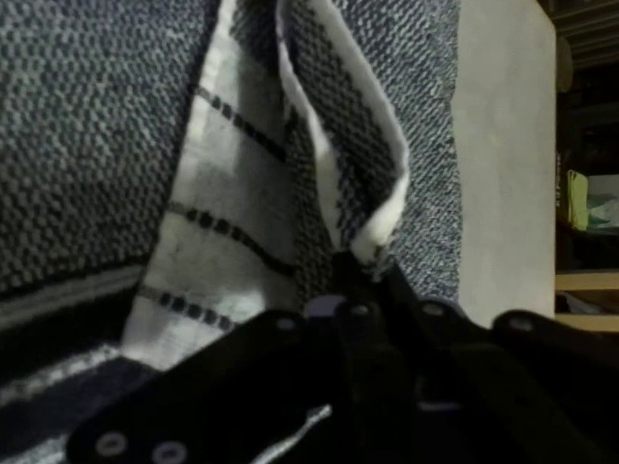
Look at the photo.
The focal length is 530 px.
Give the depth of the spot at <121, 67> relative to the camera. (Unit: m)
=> 0.152
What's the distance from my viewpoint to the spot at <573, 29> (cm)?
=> 297.0
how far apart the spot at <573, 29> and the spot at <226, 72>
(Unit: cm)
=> 331.5
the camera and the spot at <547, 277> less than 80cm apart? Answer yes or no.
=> Yes
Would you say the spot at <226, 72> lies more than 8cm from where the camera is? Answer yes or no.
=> Yes
